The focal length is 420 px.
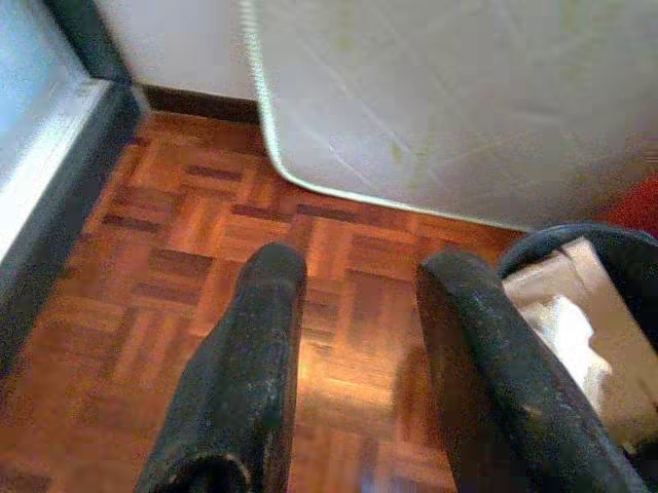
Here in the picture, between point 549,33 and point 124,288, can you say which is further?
point 124,288

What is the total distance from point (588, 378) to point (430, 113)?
0.394 meters

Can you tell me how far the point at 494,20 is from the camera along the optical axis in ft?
1.490

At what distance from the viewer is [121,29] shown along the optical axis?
0.770m

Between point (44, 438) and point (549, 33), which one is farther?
point (44, 438)

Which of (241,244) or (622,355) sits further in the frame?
(241,244)

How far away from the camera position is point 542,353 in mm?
63

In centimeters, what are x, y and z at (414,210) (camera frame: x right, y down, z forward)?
(15.8, -6.7, 82.7)

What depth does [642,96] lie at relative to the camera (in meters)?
0.505

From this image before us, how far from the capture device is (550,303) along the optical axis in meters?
0.552

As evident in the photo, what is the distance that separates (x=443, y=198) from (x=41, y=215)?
71.1 cm

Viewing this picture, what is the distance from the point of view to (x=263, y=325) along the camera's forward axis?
0.065 meters

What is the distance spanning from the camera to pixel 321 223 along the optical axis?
2.693 feet

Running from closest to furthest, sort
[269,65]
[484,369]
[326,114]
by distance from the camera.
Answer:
[484,369], [269,65], [326,114]

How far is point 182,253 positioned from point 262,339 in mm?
783

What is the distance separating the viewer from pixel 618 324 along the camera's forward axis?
20.38 inches

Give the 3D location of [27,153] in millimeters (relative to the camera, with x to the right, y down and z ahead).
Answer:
(-545, -161, 742)

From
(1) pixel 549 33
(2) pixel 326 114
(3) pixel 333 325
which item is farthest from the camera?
(3) pixel 333 325

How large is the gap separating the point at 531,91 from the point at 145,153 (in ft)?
2.451

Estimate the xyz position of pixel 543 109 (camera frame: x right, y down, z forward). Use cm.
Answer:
(27.2, -17.5, 54.5)

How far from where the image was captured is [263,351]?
0.202ft

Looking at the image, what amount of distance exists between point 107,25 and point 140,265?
1.460ft

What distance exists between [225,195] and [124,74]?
323 mm
